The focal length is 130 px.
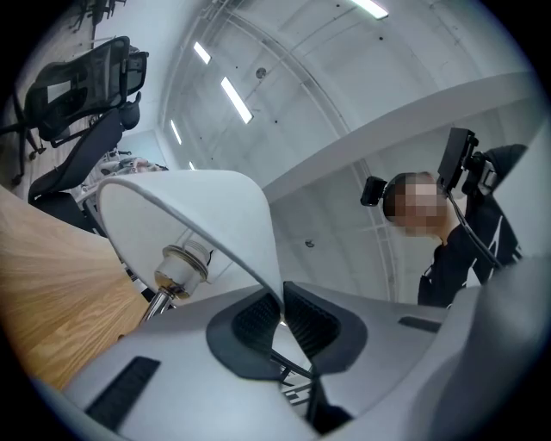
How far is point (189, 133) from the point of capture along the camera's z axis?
4.39m

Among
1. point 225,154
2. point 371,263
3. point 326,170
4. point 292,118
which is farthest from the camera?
point 225,154

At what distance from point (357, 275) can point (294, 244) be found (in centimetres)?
203.2

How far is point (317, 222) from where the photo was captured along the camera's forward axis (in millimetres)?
3109

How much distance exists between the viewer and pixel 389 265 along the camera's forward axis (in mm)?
2193

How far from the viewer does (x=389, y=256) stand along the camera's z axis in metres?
2.13

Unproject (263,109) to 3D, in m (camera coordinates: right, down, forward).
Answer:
(-0.305, -2.553, 2.470)

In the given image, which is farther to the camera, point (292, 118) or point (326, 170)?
point (292, 118)

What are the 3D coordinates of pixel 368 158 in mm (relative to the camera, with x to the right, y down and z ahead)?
(1466, -997, 1716)

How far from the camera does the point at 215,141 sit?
381.5 cm

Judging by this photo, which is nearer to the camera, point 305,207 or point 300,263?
point 305,207

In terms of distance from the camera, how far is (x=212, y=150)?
4.11 metres

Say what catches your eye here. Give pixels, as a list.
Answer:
- shade (207, 207)

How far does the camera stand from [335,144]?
0.92m

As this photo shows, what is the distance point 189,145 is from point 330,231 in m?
6.60

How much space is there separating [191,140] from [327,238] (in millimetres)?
6478

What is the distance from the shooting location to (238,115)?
2.88 meters

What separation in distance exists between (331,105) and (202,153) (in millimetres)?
4926
